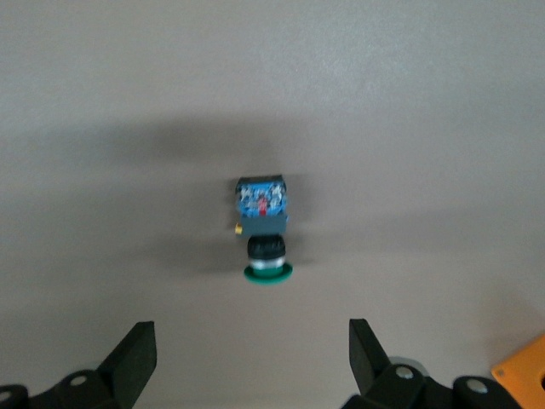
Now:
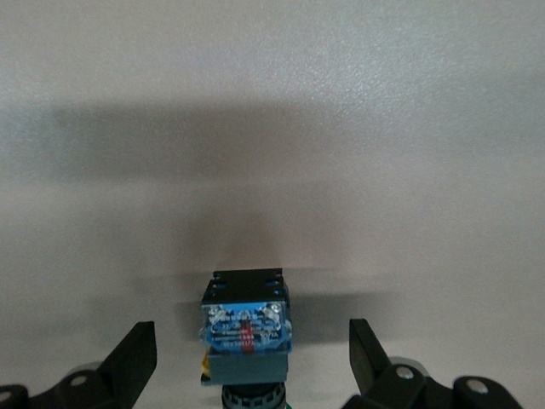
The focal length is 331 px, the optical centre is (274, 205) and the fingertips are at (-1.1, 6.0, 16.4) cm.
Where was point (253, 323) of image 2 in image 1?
[265, 196]
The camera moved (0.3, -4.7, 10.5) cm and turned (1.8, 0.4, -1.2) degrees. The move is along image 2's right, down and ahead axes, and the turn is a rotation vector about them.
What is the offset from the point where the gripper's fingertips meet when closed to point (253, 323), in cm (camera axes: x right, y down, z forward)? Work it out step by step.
Same point in image 1: (265, 196)
Lens distortion: small
With the camera's turn undone = (265, 196) rotated by (-1.8, -0.4, 1.2) degrees = (263, 206)
Shift in y = 206 − 323 = -117 px
Pixels from centre = 206 − 205 = 1 px
Depth = (focal length × move down − pixels from centre × move ahead) / shift = (331 × (-4.7) − 1 × 10.5) / (-117) = (-1555.7 − 10.5) / (-117) = -1566.2 / (-117) = 13.4 cm
Right of the camera = (x − centre x) × depth / focal length = (253 − 274) × 13.4 / 331 = -0.9 cm
Down from the camera = (y − centre y) × depth / focal length = (323 − 205) × 13.4 / 331 = 4.8 cm
From the fingertips = (right, down, depth) − fingertips = (-0.9, 4.8, 13.4) − (-1.1, 6.0, 16.4) = (0.2, -1.2, -3.0) cm
Between the fingers? maybe
